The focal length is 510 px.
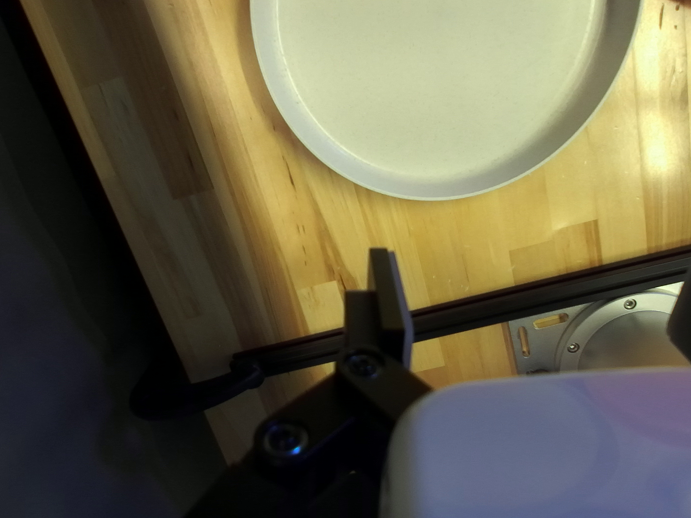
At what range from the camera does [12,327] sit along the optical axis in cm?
39.5

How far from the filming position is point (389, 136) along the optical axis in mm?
376

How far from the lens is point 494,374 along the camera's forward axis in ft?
1.48

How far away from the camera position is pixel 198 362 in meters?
0.45

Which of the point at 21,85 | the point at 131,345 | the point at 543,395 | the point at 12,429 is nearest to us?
the point at 543,395

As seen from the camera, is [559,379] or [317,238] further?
[317,238]

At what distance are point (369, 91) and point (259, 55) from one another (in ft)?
0.26

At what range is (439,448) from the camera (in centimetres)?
6.9

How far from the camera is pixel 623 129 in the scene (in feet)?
1.24

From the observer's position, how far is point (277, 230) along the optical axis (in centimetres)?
40.5

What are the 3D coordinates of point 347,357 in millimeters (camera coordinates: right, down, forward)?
(0, 20, 105)

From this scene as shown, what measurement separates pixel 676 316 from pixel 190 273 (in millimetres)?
347

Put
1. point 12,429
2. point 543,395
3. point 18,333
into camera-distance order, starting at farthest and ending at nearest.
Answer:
point 18,333, point 12,429, point 543,395

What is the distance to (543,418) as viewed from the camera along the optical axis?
0.237ft

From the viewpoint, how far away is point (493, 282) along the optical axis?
42.1 centimetres

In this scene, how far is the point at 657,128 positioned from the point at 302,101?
0.840 feet

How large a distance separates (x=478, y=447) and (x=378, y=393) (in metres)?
0.03

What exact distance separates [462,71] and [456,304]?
18.1cm

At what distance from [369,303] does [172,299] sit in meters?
0.33

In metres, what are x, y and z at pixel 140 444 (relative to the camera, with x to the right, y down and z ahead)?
(-0.198, 0.180, 0.484)

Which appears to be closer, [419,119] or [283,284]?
[419,119]

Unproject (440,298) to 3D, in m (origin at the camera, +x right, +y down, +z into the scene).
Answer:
(0.078, 0.033, 0.425)
